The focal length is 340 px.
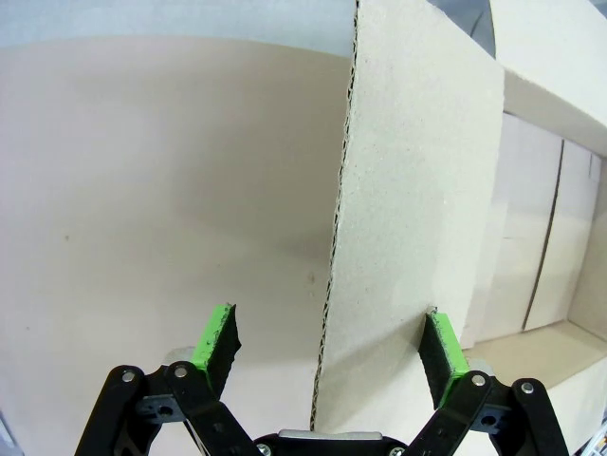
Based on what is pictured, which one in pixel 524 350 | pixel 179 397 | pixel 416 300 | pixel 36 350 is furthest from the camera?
pixel 524 350

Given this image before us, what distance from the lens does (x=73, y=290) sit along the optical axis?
0.735 ft

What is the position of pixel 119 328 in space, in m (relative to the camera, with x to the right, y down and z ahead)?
(-0.148, 0.076, 0.242)

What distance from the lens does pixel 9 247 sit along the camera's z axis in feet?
0.655

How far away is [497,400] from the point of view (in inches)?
3.52

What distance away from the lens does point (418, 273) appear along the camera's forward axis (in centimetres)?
14.0

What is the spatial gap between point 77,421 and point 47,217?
0.203m

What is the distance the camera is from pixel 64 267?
218 millimetres

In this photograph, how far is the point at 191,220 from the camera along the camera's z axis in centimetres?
23.9

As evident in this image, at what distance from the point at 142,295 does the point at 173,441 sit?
0.536 feet

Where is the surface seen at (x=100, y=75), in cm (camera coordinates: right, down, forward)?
(-14.2, -11.0, 19.2)

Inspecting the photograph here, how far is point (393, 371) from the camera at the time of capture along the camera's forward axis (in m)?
0.148

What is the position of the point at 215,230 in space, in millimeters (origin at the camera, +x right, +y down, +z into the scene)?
(-64, -2, 246)

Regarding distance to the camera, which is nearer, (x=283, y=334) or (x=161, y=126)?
(x=161, y=126)

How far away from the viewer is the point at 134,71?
0.200 m

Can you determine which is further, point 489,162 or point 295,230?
point 295,230

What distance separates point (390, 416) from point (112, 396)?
0.133 meters

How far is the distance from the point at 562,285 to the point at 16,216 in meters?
0.605

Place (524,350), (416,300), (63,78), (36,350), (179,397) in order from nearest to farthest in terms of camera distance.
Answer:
(179,397) → (416,300) → (63,78) → (36,350) → (524,350)

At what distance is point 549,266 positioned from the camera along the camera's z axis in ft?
1.145

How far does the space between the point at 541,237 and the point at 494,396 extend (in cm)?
32.6

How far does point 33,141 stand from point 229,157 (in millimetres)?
151

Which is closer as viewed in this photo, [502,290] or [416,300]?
[416,300]
